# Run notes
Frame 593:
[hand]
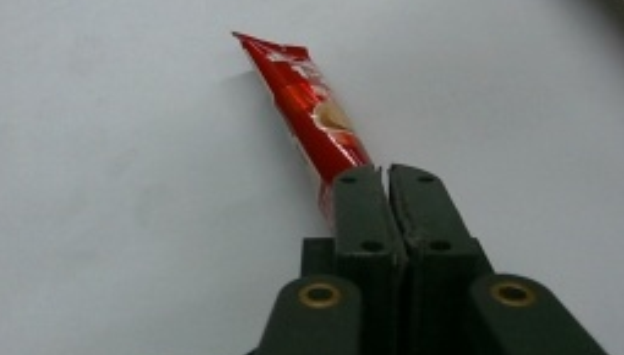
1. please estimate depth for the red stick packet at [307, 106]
Around 13.6 cm
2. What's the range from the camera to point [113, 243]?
Around 14.6 cm
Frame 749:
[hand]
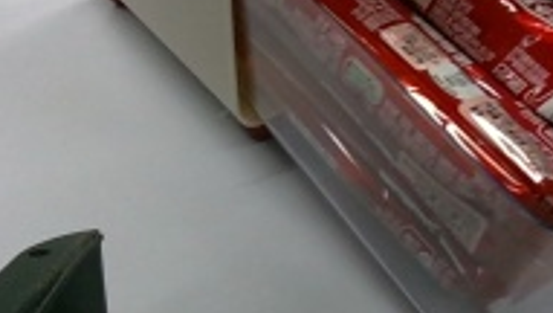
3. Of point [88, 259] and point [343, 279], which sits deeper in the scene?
Point [343, 279]
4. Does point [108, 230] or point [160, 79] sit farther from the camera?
Point [160, 79]
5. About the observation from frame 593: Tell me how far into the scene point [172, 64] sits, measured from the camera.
Around 17.6 cm
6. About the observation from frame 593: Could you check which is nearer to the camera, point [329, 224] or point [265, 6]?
Point [329, 224]
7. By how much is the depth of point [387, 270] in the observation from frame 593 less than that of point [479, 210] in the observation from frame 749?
4.8 cm
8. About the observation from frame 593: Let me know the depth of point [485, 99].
Around 15.5 cm
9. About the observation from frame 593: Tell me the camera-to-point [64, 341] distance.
Around 13.5 cm
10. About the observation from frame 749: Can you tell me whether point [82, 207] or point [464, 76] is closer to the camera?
Point [464, 76]
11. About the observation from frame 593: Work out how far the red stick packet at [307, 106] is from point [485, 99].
Around 5.7 cm
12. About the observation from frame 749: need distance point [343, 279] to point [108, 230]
Around 7.5 cm
